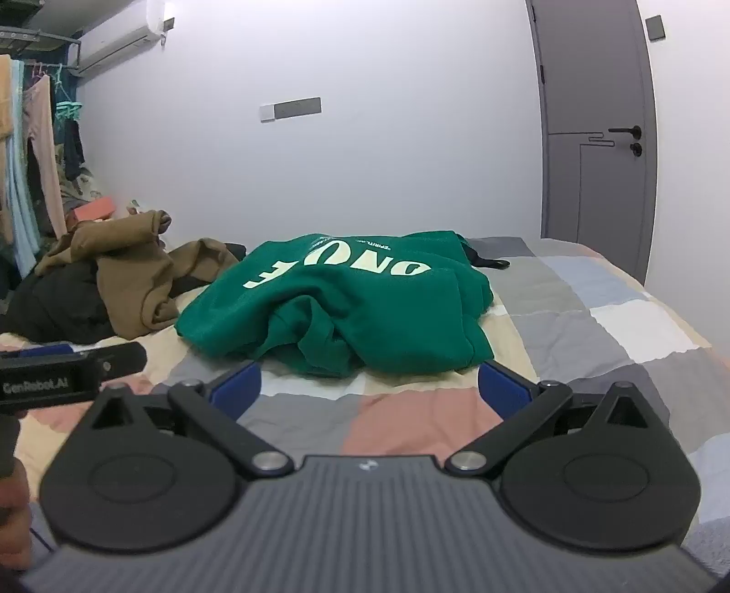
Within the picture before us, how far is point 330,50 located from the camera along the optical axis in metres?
1.591

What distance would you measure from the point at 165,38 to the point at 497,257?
2.326 metres

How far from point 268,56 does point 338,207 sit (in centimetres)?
102.1

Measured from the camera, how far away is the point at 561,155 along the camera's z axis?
60.43 inches

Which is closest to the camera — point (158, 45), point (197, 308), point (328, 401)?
point (328, 401)

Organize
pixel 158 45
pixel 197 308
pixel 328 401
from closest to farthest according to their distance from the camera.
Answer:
pixel 328 401
pixel 197 308
pixel 158 45

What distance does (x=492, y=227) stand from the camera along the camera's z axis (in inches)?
77.80

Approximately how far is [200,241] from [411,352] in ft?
2.289

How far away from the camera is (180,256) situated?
2.657 ft

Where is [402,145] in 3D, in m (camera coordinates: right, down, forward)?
(0.195, -0.795, 1.803)

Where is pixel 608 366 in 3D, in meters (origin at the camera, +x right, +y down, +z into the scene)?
(0.333, 0.112, 0.376)

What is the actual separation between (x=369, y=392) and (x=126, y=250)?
686mm

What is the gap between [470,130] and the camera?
69.60 inches

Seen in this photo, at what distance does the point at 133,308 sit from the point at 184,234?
5.116ft

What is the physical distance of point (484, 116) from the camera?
5.685ft

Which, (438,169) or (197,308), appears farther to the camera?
(438,169)

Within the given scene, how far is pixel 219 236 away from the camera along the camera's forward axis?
77.01 inches

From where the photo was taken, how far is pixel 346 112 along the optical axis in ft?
5.678

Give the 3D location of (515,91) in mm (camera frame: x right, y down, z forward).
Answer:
(885, -1168, 1661)

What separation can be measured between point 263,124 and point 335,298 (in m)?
1.667

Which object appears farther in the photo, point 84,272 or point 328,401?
point 84,272

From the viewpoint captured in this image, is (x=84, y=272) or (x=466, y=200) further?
(x=466, y=200)

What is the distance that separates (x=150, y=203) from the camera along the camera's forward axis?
6.066 feet
